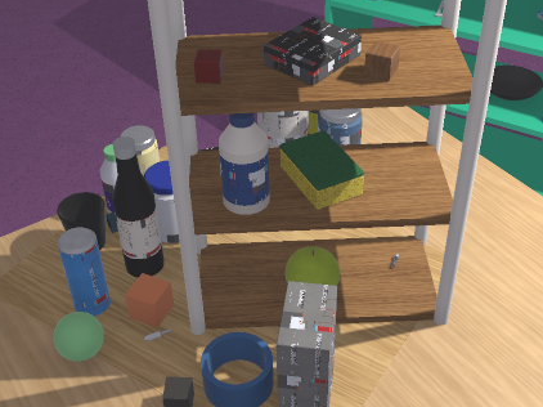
1. How much deeper does the cup near column 82, row 211 sit in the image than the bottle near column 245, row 165? Give it in centimetres. Digits only.
29
2. what is distance of the sponge near column 321, row 169 to the camera
Give it in centimetres. Digits only.
102
3. Estimate the camera's range to pixel column 82, row 237. Give it in centimetres. Digits only.
107
4. Quick one: pixel column 97, row 171 nearer the lens than pixel column 417, row 283? Yes or no?
no
5. How far away does pixel column 197, row 204 sit from the point where this was shot? Give it in centimetres. Digits only.
103
